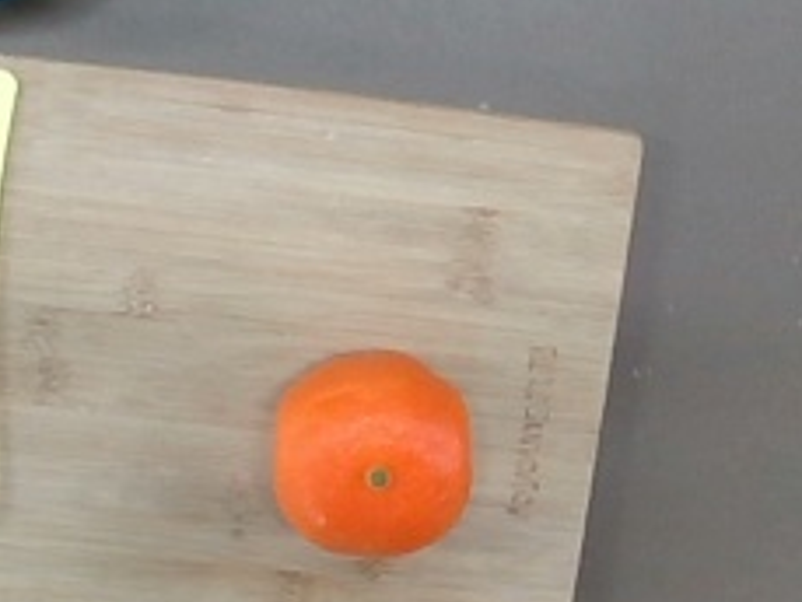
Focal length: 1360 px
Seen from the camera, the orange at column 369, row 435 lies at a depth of 46.1 cm.
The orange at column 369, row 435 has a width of 6.7 cm.
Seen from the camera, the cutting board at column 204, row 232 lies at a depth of 50.4 cm.
